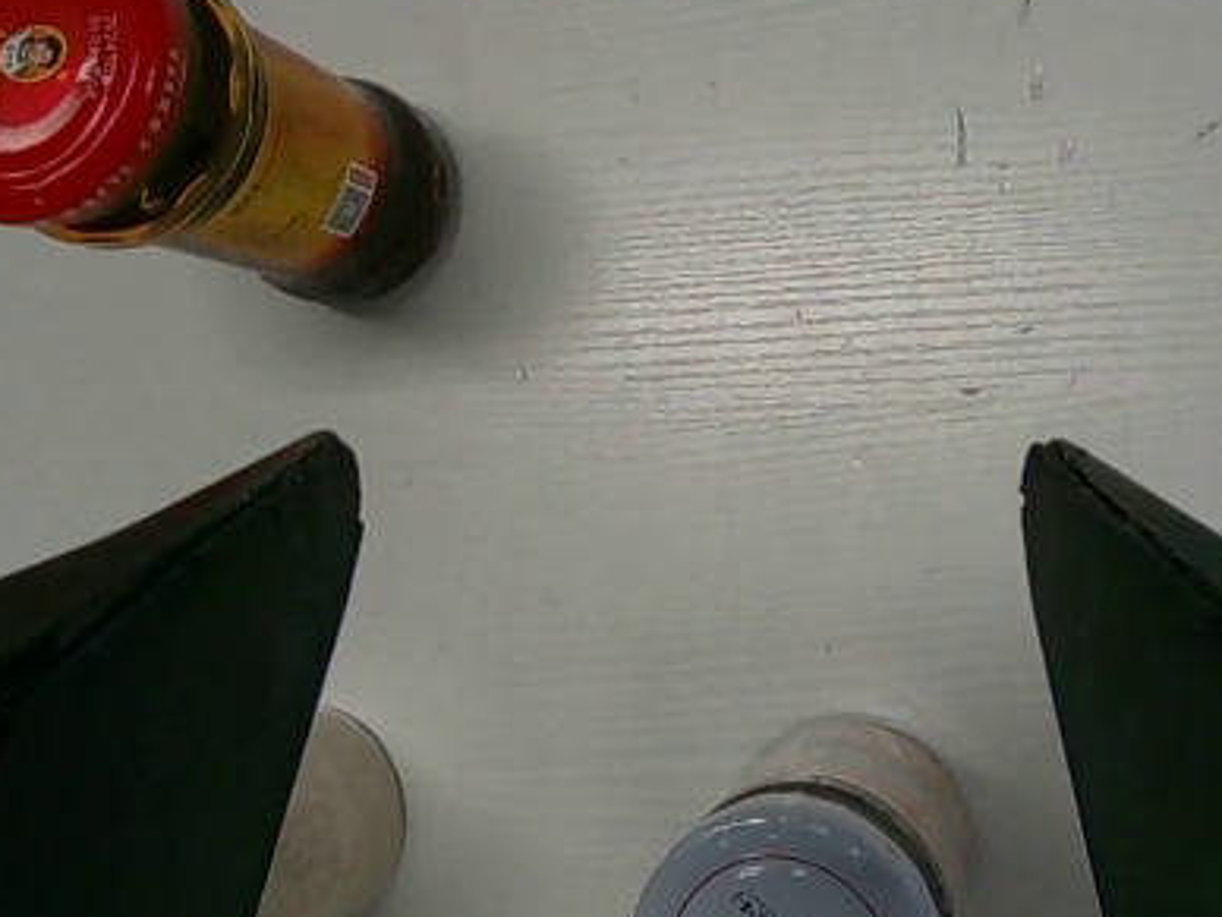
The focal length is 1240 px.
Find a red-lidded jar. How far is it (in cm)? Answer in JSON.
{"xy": [92, 102], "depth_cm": 24.1}
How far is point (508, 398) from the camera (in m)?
0.357
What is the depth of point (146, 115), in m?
0.242
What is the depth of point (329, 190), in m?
0.311
